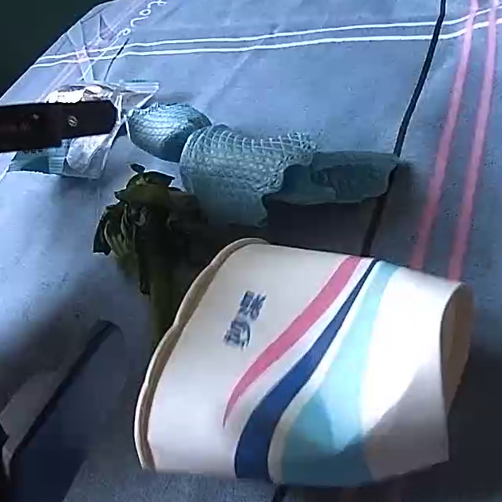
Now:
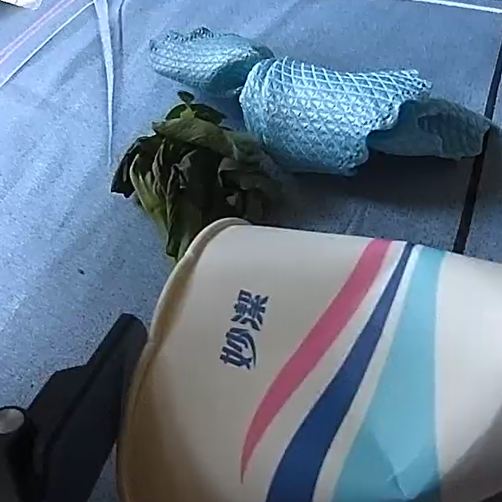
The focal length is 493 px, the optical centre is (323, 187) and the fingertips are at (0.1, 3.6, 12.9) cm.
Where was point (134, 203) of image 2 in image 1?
[112, 257]
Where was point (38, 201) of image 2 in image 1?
[46, 261]
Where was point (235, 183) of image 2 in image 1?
[181, 231]
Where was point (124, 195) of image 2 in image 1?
[103, 253]
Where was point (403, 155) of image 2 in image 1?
[305, 205]
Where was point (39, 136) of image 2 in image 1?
[44, 206]
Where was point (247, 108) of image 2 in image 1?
[184, 172]
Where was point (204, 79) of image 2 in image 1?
[158, 147]
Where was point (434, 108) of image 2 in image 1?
[331, 162]
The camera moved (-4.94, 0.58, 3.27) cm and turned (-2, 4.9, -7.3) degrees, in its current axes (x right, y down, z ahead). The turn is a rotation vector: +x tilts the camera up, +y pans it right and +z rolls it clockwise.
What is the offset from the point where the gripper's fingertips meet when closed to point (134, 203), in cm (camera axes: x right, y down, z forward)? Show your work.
Same point in image 1: (112, 257)
Lens distortion: too large to triangulate
Depth by eye ≈ 18.3 cm
Right of the camera ≈ -7.4 cm
Down from the camera ≈ 0.6 cm
From the fingertips = (right, down, depth) - fingertips = (-7.4, 0.6, 18.3) - (0.1, 3.6, 12.9) = (-7.5, -3.0, 5.4) cm
Is that point where the fingertips would close? no
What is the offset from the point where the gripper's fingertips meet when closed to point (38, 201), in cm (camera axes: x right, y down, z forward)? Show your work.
Same point in image 1: (46, 261)
Lens distortion: too large to triangulate
Depth by eye ≈ 19.3 cm
Right of the camera ≈ -12.6 cm
Down from the camera ≈ 0.6 cm
From the fingertips = (right, down, depth) - fingertips = (-12.6, 0.6, 19.3) - (0.1, 3.6, 12.9) = (-12.7, -3.0, 6.4) cm
Is that point where the fingertips would close? no
